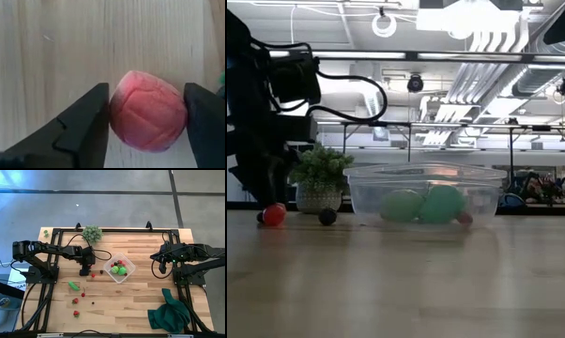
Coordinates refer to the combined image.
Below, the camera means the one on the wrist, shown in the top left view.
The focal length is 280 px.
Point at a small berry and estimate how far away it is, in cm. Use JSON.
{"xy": [147, 110], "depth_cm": 9.6}
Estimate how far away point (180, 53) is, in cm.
11.9
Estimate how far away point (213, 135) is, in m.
0.079
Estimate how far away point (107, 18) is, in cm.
11.9
